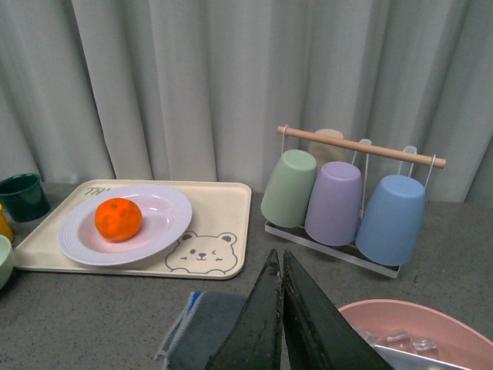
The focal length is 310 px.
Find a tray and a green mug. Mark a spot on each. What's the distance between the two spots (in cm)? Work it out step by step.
Tray: pixel (218, 229), depth ≈ 56.5 cm
Green mug: pixel (23, 198), depth ≈ 57.5 cm
Offset across the image ≈ 37.5 cm
Depth offset = 57.5 - 56.5 = 1.0 cm
Total distance = sqrt(offset across the image^2 + depth offset^2) = sqrt(37.5^2 + 1.0^2) = 37.5 cm
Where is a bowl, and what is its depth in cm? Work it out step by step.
Position in the image: (5, 247)
Opposite edges: (6, 238), (6, 282)
Size in the image = 282 - 238 = 44 px
Physical size ≈ 6.4 cm
Distance = focal length * physical size / size in the image = 310 * 6.4 / 44 = 45.1 cm
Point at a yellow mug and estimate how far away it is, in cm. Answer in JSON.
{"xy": [4, 227], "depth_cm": 52.6}
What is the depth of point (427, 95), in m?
0.55
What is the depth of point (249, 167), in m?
0.66
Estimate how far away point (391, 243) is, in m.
0.40
